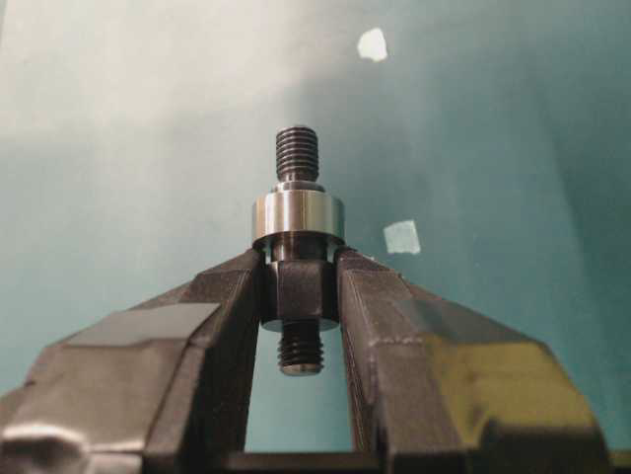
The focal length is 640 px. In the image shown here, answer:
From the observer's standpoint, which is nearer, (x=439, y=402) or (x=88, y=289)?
(x=439, y=402)

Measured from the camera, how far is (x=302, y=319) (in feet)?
0.49

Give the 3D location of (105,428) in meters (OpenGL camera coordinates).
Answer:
(-0.020, -0.018, -0.062)

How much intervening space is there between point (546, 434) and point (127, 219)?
220 mm

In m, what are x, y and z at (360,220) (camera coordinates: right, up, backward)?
(0.018, 0.010, -0.241)

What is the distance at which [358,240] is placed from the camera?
0.24m

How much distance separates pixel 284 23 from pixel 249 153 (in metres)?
0.06

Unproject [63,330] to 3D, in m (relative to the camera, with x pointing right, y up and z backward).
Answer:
(-0.094, -0.032, -0.244)

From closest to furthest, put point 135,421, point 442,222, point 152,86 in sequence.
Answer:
point 135,421
point 442,222
point 152,86

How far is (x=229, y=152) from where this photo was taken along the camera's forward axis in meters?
0.26

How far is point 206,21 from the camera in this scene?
0.29 metres

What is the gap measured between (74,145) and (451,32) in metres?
0.17

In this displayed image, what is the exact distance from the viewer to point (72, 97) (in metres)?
0.28

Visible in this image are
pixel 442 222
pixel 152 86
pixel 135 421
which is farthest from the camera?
pixel 152 86

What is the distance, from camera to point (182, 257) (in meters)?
0.25

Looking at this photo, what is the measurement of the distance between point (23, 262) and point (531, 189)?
0.656 ft

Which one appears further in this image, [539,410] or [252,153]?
[252,153]

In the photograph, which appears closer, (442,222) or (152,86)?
(442,222)

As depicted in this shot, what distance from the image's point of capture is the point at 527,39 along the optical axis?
9.95 inches

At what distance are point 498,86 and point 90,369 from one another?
0.22 meters

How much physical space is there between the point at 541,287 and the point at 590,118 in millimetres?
68

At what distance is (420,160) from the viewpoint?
0.24 m

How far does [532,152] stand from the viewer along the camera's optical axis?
9.41 inches
